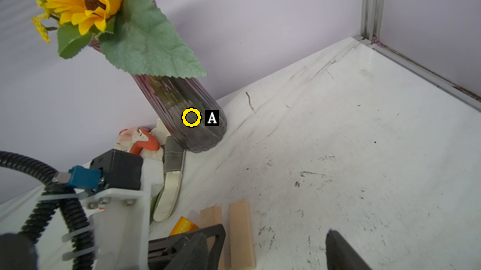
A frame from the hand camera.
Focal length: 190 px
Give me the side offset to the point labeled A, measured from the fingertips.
Left 4.6 inches.
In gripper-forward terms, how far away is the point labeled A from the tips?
9.1 inches.
